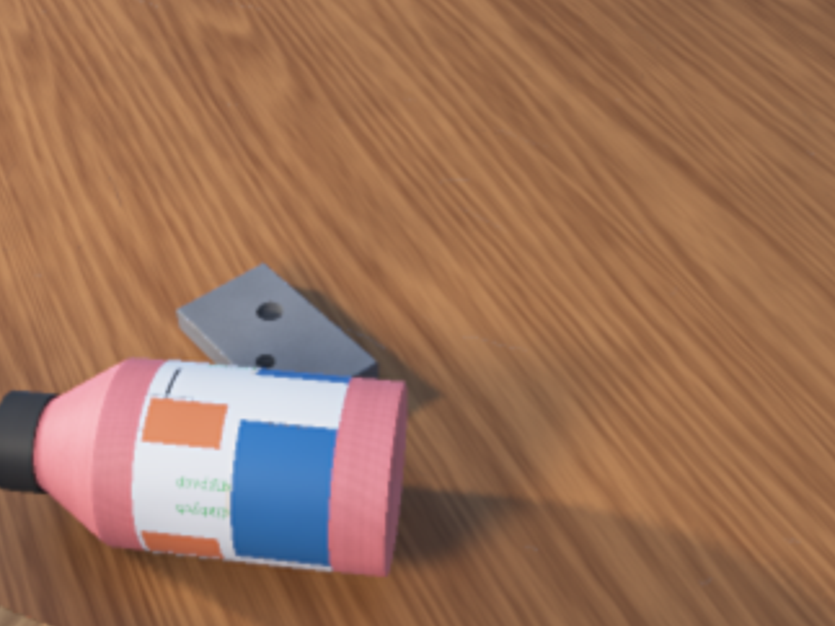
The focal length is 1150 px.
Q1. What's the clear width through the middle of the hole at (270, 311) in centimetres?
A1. approx. 1.0 cm

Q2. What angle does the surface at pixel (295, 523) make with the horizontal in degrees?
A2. approx. 69°

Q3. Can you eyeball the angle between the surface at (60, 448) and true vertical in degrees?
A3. approx. 40°

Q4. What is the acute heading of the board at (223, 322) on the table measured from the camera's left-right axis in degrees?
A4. approx. 49°

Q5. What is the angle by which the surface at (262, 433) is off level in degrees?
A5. approx. 19°

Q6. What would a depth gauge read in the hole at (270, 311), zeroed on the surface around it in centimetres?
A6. approx. 0.5 cm

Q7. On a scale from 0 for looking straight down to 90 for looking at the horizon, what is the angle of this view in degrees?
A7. approx. 46°

